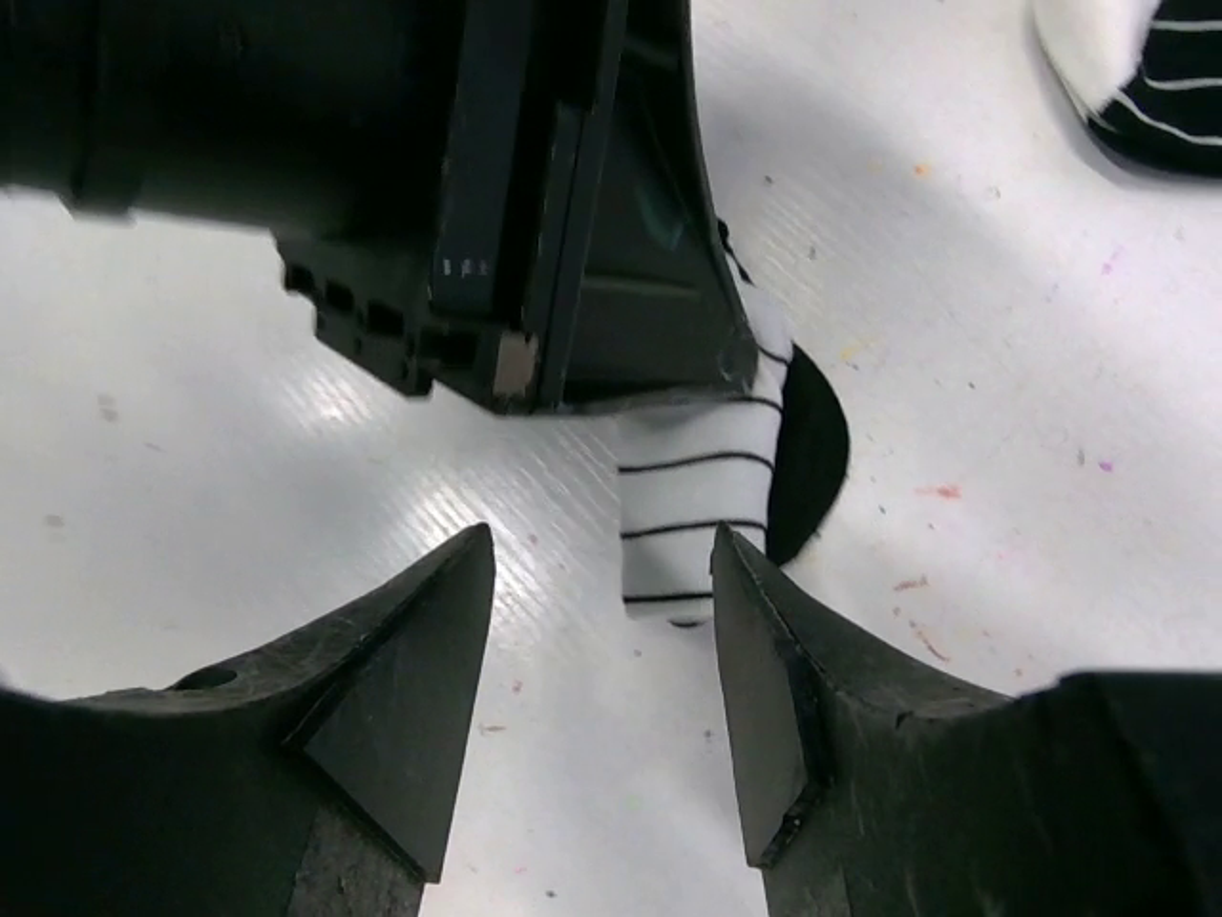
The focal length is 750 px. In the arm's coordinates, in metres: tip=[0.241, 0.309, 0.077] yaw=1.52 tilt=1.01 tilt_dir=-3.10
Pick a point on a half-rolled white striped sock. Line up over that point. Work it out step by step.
Half-rolled white striped sock: at (694, 459)
Spot straight below the gripper: (644, 548)
Offset right in the picture ≈ 0.014 m
Offset up in the picture ≈ 0.025 m
Picture right, in the arm's axes = (cos(yaw), sin(yaw)) = (cos(1.52), sin(1.52)) = (0.051, 0.999)
Picture up, in the arm's axes = (-sin(yaw), cos(yaw)) = (-0.999, 0.051)
Move = offset right × picture right + offset up × picture up = 0.014 × (0.051, 0.999) + 0.025 × (-0.999, 0.051) = (-0.024, 0.015) m
New position = tip + move = (0.241, 0.309) + (-0.024, 0.015) = (0.217, 0.324) m
Length of the move = √((-0.024)² + 0.015²) = 0.028 m
Lined up before the move (within 0.02 m)? 0.028 ≥ 0.02, so no
